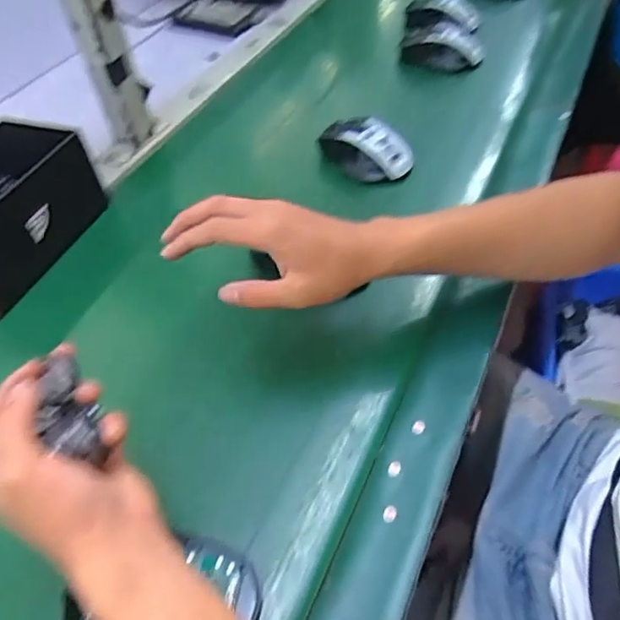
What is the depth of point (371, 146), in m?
0.607
